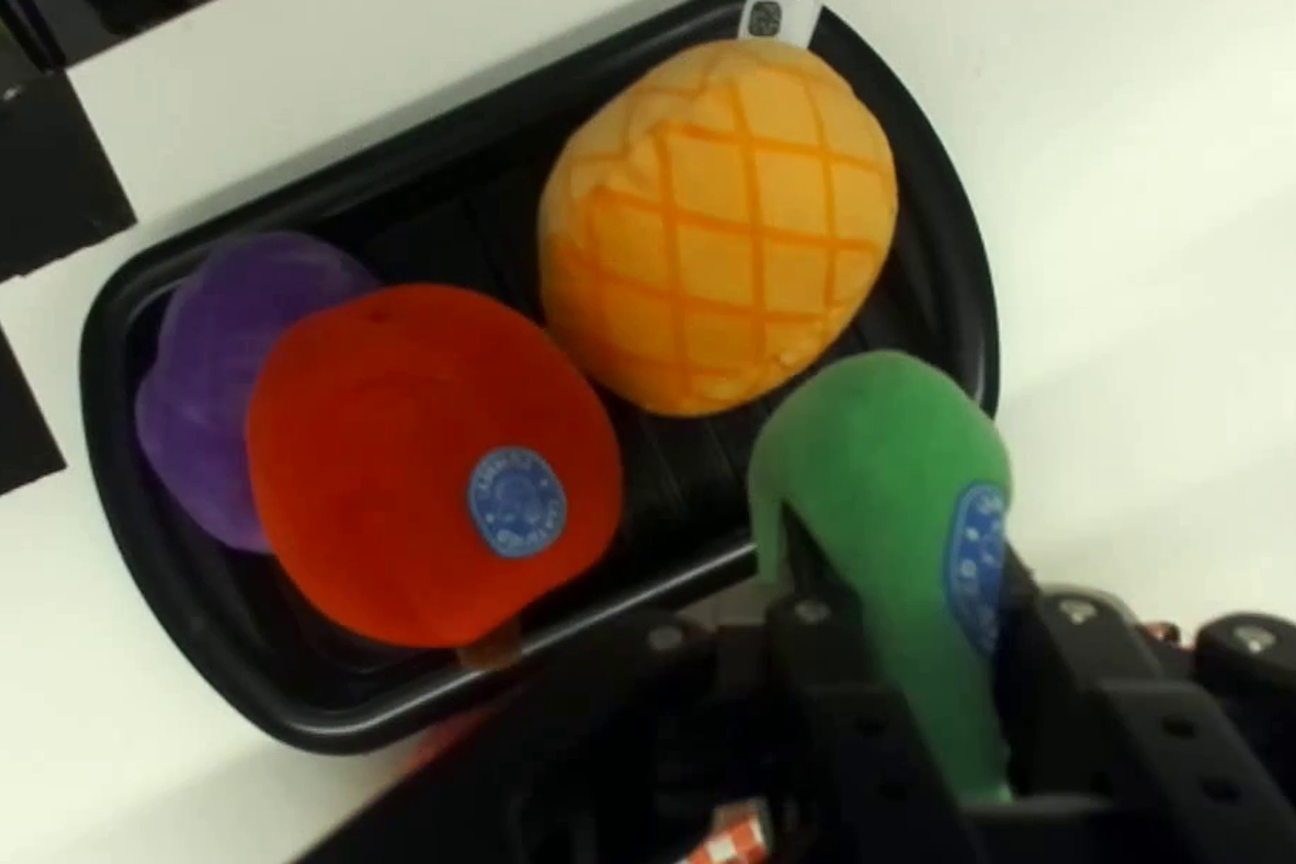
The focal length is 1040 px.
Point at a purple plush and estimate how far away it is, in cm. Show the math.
Position in the image: (273, 277)
Edges: (184, 509), (298, 234)
Apparent span = √((298 − 184)² + (509 − 234)²) = 298 px
Actual span ≈ 7.6 cm
Depth = focal length × actual span ÷ apparent span = 1040 × 7.6 ÷ 298 = 26.5 cm
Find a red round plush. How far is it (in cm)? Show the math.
Position in the image: (418, 380)
Edges: (327, 311), (523, 607)
Apparent span = √((523 − 327)² + (607 − 311)²) = 355 px
Actual span ≈ 7.3 cm
Depth = focal length × actual span ÷ apparent span = 1040 × 7.3 ÷ 355 = 21.4 cm
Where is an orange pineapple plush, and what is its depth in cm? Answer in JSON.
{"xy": [721, 185], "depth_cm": 22.5}
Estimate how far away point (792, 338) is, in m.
0.24
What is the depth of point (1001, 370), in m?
0.32
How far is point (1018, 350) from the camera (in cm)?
32.0
